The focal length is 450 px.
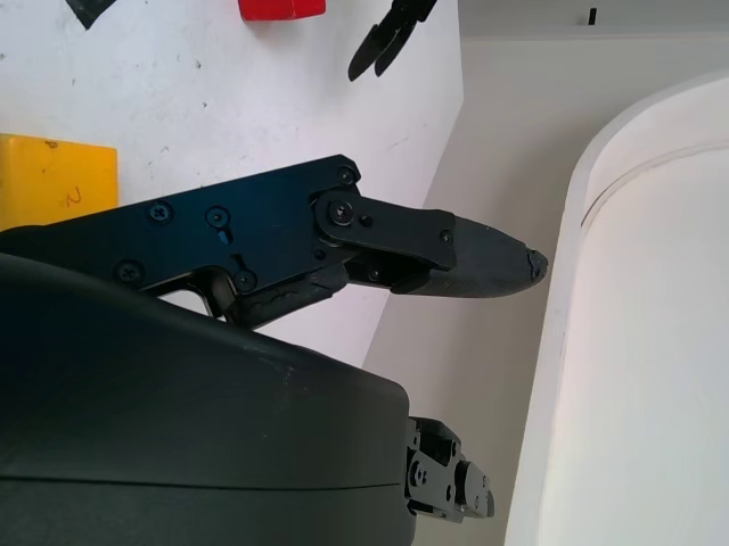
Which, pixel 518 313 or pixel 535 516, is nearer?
pixel 535 516

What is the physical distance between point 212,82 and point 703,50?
1.42 meters

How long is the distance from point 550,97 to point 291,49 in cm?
109.1

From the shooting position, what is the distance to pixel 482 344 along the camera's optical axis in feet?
3.29

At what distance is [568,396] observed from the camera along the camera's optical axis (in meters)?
0.88

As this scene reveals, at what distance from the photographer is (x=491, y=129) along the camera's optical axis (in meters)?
1.27

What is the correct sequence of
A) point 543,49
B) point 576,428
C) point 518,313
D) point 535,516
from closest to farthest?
point 535,516
point 576,428
point 518,313
point 543,49

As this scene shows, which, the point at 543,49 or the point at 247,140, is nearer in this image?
the point at 247,140

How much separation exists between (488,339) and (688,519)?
45.9 centimetres

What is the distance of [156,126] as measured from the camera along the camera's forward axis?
28.1 centimetres

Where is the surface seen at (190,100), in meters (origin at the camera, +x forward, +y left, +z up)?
(0.302, 0.124, 0.118)

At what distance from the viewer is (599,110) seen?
120.2cm

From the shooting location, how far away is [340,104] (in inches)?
19.20

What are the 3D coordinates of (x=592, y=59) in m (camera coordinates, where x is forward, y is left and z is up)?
(1.287, -0.635, 0.624)

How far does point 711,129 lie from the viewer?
3.541ft

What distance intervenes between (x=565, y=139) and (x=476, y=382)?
2.296ft

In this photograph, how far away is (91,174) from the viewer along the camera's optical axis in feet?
0.66

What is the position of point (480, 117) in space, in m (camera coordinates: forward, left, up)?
(1.299, -0.309, 0.457)

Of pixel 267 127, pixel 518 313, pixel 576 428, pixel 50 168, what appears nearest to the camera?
pixel 50 168

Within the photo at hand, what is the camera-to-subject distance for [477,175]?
1211mm

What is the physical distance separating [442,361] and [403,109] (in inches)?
22.34

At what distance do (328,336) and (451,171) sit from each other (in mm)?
791
